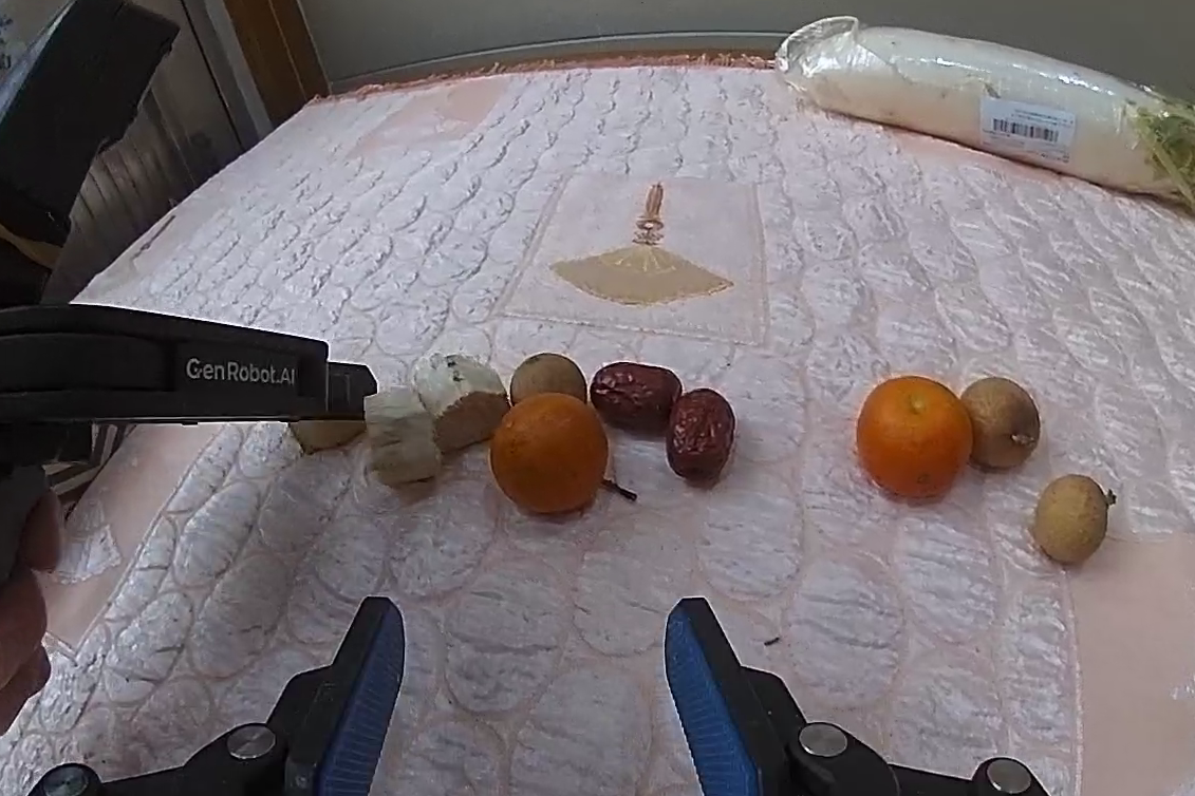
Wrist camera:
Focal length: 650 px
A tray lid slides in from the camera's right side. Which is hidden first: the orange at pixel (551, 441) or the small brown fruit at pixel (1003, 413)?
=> The small brown fruit.
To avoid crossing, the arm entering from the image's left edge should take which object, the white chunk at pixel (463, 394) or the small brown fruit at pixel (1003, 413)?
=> The white chunk.
